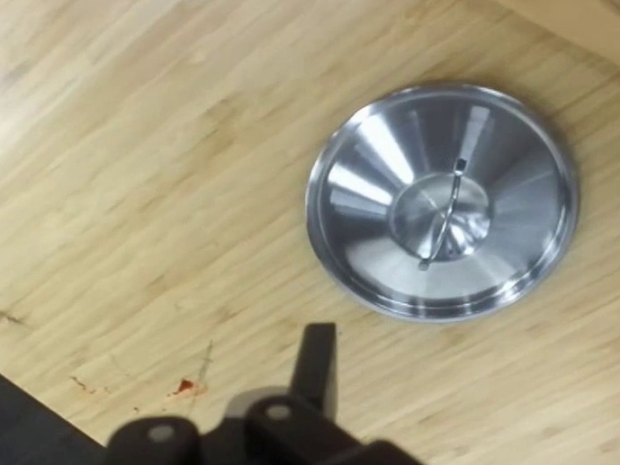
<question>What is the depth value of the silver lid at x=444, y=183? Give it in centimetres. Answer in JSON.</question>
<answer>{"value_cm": 28.1}</answer>
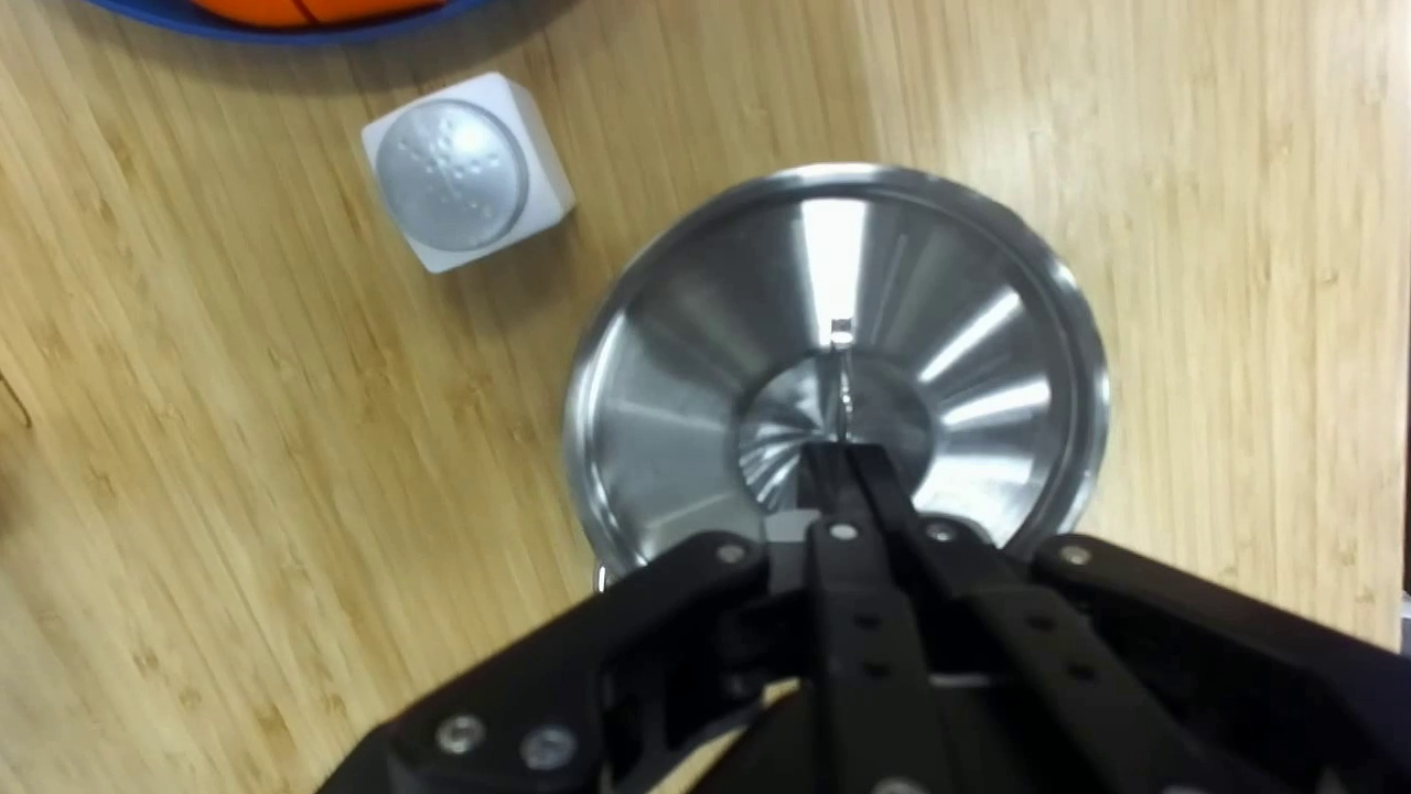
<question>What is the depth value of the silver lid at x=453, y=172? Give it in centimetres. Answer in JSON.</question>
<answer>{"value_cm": 16.7}</answer>
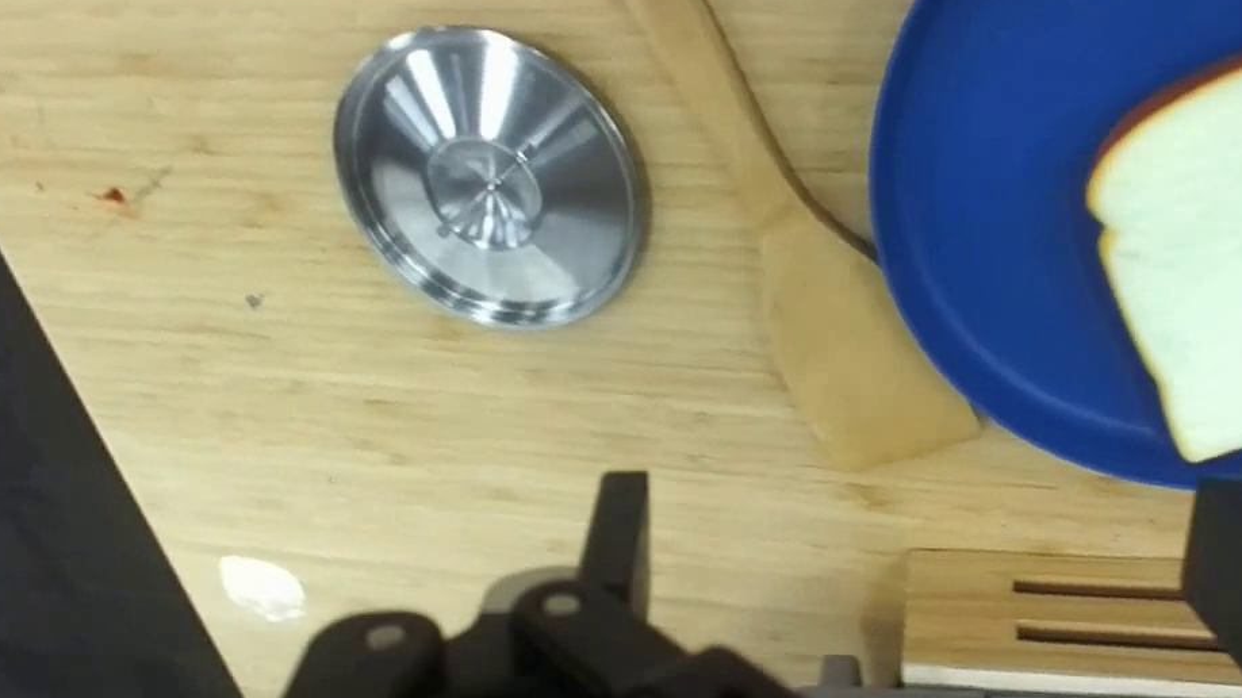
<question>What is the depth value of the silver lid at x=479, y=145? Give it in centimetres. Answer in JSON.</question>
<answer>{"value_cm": 35.9}</answer>
